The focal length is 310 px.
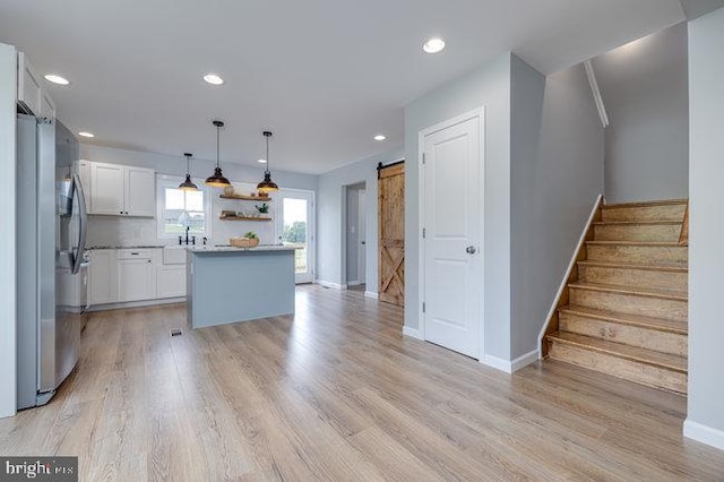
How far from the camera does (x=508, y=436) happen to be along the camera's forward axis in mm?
1737

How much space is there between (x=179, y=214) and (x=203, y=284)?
2591 millimetres

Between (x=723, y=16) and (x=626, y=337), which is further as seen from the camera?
(x=626, y=337)

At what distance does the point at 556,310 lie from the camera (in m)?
3.02

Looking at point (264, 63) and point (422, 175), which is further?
point (422, 175)

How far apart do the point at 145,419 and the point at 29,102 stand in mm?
2167

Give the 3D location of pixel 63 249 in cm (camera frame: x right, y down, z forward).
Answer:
(-217, 6, 227)

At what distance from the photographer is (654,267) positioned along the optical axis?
9.30 feet

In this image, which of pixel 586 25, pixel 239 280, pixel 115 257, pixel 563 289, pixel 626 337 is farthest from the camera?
pixel 115 257

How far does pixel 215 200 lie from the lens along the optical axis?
19.9 feet

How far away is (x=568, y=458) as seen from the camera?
155 centimetres

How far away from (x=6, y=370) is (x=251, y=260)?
2.40 meters

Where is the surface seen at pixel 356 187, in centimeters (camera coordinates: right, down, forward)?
(-12, -122, 706)

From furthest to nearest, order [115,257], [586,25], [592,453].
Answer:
[115,257]
[586,25]
[592,453]

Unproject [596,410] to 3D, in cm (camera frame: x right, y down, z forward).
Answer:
(149, 108, 198)

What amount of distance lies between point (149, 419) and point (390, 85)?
3.30 m

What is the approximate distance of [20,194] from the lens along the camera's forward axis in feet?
6.48

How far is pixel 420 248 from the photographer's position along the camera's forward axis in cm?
338

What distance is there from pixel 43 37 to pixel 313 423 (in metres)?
3.38

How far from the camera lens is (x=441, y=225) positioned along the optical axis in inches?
124

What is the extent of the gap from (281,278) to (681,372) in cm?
403

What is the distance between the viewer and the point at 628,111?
4.16 m

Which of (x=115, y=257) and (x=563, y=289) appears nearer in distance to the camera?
(x=563, y=289)
